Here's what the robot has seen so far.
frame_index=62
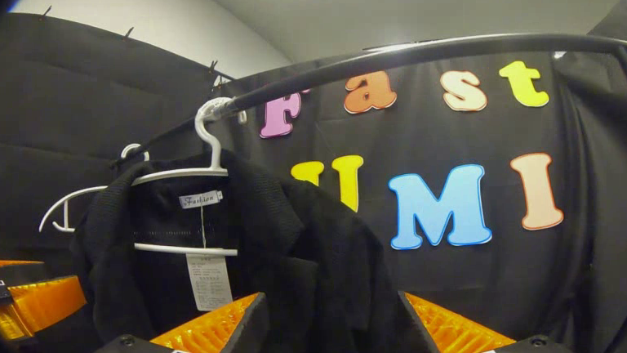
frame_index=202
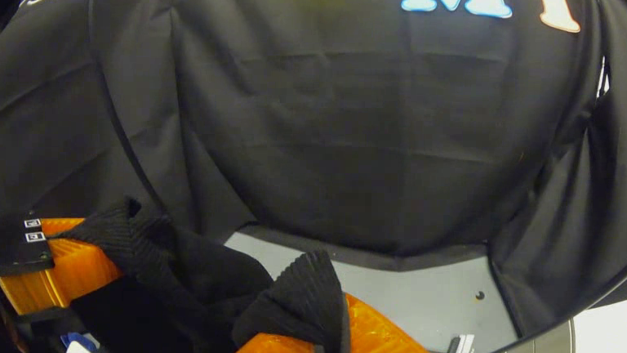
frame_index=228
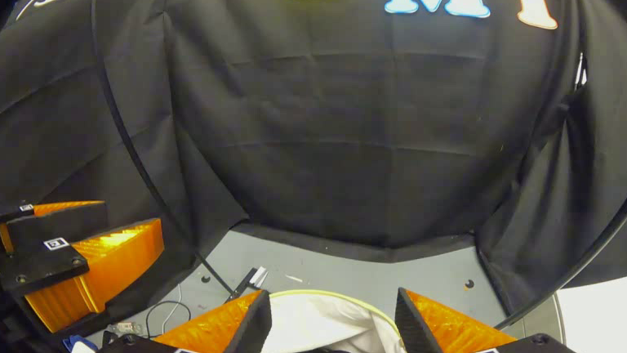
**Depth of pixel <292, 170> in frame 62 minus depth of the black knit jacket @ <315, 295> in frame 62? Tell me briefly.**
About 32.3 in.

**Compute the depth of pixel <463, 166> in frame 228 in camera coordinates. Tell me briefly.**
31.7 in from the camera.

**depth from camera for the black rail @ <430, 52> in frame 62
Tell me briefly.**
Roughly 6.2 in from the viewpoint.

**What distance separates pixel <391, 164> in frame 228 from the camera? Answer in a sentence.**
Its depth is about 33.2 in.

